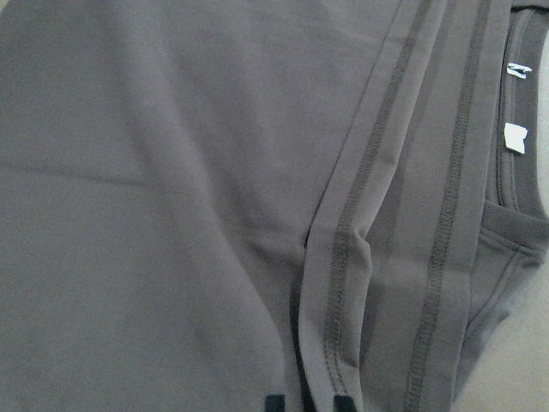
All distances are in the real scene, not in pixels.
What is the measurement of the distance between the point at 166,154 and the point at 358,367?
0.157m

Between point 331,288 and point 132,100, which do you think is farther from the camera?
point 132,100

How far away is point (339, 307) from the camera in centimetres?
20.3

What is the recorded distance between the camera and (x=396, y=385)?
0.190 metres

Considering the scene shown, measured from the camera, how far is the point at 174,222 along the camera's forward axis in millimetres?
220

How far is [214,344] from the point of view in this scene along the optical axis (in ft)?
0.634

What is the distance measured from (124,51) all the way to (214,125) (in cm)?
8.5

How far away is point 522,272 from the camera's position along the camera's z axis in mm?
212

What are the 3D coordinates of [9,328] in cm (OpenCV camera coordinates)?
(-13.2, 6.2, 19.7)

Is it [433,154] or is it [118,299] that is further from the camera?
[433,154]

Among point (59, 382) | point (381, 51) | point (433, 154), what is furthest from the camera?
point (381, 51)

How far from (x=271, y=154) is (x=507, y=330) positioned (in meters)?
0.157

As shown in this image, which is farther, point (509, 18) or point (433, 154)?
point (509, 18)

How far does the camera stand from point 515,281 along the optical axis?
0.210 meters

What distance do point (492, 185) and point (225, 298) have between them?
0.167 metres

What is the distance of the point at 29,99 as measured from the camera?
249 mm

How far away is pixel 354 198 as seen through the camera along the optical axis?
0.227 meters

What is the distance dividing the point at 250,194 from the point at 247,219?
1.5cm

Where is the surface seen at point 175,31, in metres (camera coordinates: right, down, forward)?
(-0.069, -0.119, 0.272)

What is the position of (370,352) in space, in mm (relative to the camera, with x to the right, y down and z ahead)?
(46, 72, 194)

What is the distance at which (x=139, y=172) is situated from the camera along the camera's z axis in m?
0.231

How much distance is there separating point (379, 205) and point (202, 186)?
4.00 inches

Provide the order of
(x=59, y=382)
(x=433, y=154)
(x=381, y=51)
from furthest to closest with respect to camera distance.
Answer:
(x=381, y=51)
(x=433, y=154)
(x=59, y=382)
